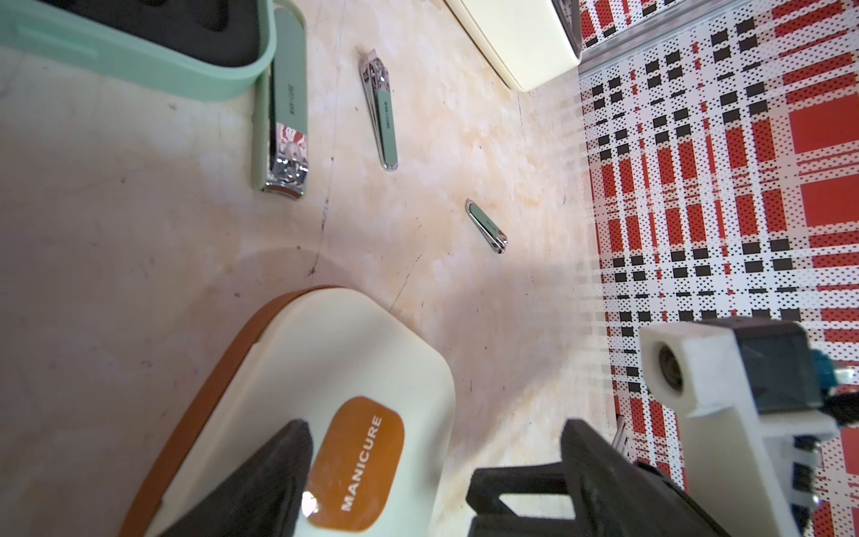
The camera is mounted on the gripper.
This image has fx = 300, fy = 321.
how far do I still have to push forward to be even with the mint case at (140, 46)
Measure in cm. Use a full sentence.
Counting only the direction the gripper points, the mint case at (140, 46) is ahead of the jaw tips by 3.6 centimetres.
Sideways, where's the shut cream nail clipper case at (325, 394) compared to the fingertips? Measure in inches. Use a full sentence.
Laterally, the shut cream nail clipper case at (325, 394) lies away from the gripper tips by 1.5 inches to the left.
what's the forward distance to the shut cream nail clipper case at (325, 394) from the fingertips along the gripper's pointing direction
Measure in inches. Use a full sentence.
Projected onto the approach axis, the distance from the fingertips to the shut cream nail clipper case at (325, 394) comes to 0.7 inches.
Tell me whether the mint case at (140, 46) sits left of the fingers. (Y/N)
Y
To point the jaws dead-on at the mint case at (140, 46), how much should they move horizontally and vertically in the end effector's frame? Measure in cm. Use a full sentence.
The sideways and vertical offset from the gripper's axis to the mint case at (140, 46) is 7.9 centimetres to the left and 10.1 centimetres up.
